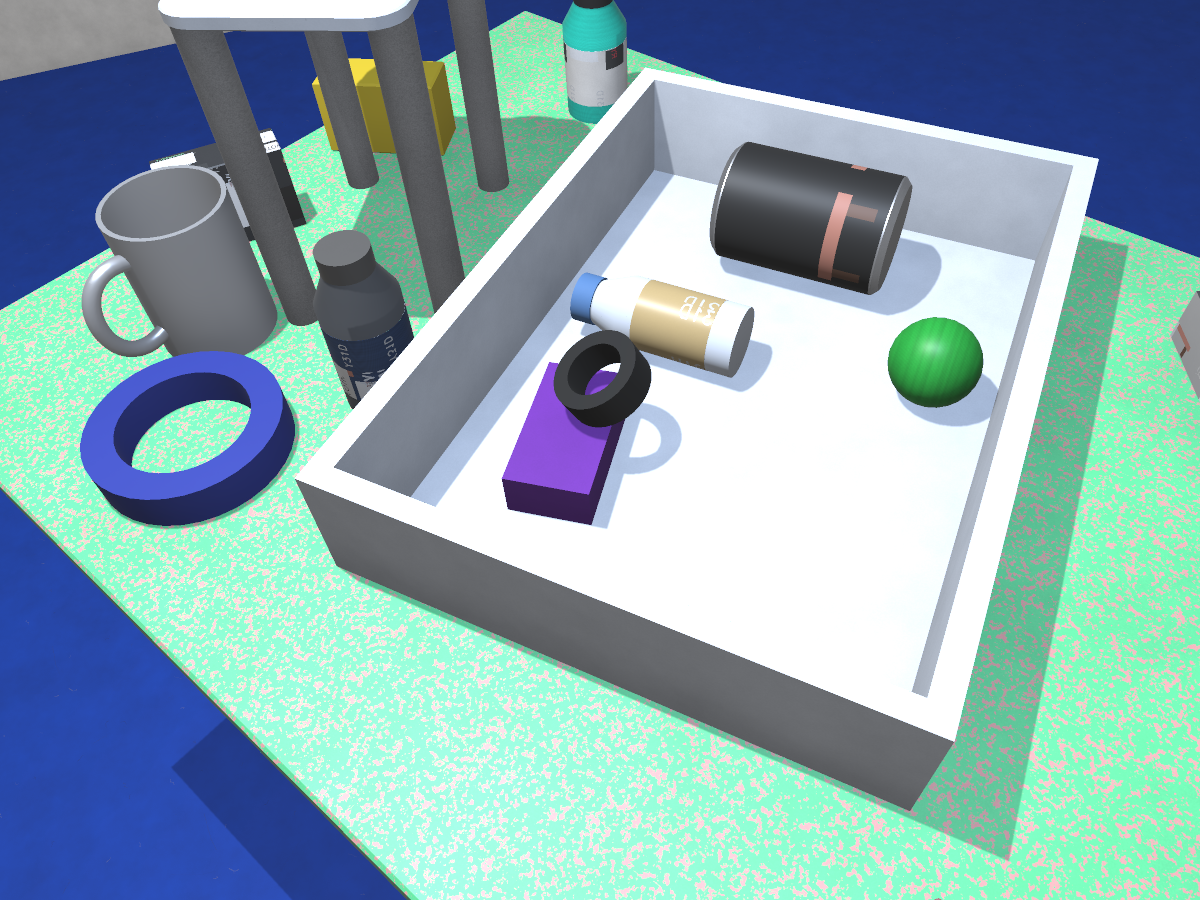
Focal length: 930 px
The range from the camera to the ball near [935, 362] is 50.0cm.
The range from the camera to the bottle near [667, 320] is 53.8cm.
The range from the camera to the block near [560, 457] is 48.8cm.
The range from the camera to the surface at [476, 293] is 50.7cm.
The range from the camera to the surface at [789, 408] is 54.0cm.
